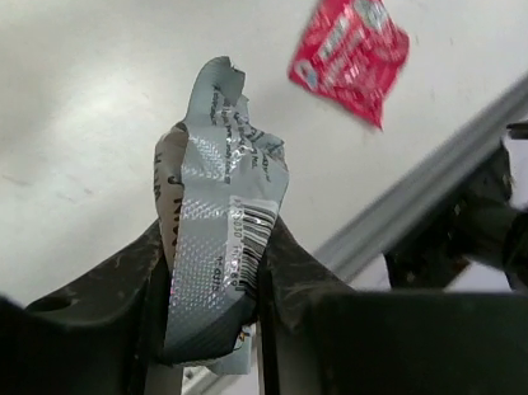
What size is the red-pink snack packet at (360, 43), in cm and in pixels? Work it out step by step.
True span ≈ 7.3 cm
Opposite edges: (333, 98), (381, 3)
Span in the image = √((381 − 333)² + (98 − 3)²) = 106 px
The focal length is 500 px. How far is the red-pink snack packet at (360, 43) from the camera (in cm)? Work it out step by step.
Depth = focal length × true span ÷ span in the image = 500 × 7.3 ÷ 106 = 34.4 cm
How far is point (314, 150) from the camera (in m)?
0.360
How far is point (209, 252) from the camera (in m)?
0.097
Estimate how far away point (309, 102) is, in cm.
34.7
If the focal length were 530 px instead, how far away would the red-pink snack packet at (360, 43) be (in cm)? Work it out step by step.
Depth = focal length × true span ÷ span in the image = 530 × 7.3 ÷ 106 = 36.5 cm
